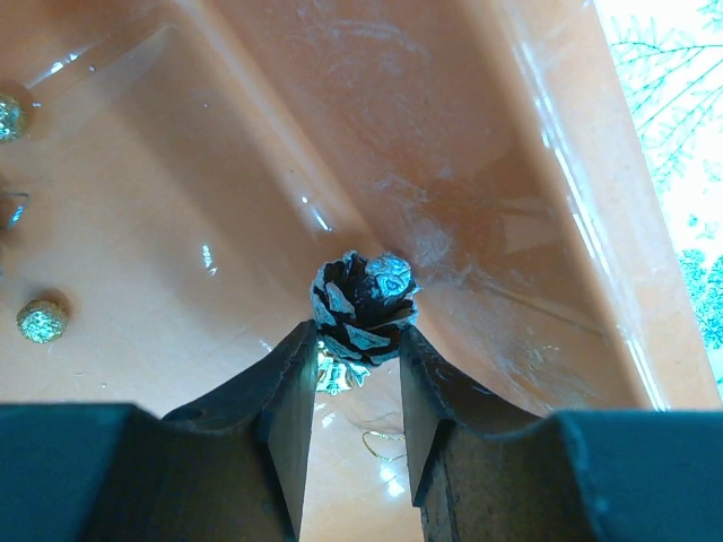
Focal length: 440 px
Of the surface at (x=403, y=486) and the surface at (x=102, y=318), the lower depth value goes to the surface at (x=102, y=318).
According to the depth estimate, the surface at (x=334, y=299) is 14.1 cm from the camera.
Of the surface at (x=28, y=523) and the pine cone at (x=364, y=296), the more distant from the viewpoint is the pine cone at (x=364, y=296).
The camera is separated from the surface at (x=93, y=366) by 15.6 cm.
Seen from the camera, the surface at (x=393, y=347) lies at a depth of 14.1 cm.
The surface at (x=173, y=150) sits 14.2 cm from the camera.
